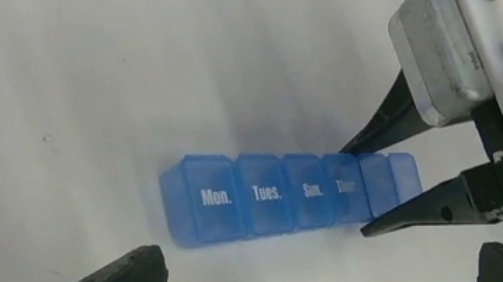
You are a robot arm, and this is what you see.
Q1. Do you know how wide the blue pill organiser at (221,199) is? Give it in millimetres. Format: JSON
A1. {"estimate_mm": 38}

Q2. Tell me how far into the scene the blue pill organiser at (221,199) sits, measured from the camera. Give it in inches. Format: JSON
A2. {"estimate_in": 9.4}

